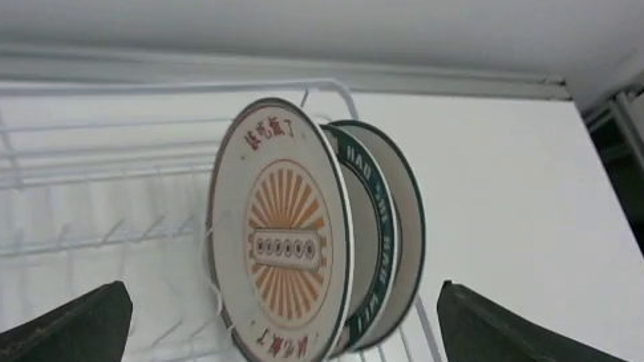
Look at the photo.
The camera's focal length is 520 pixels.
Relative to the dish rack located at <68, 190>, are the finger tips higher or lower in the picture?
lower
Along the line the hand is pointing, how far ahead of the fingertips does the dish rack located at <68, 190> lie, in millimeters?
239
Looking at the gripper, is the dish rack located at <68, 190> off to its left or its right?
left
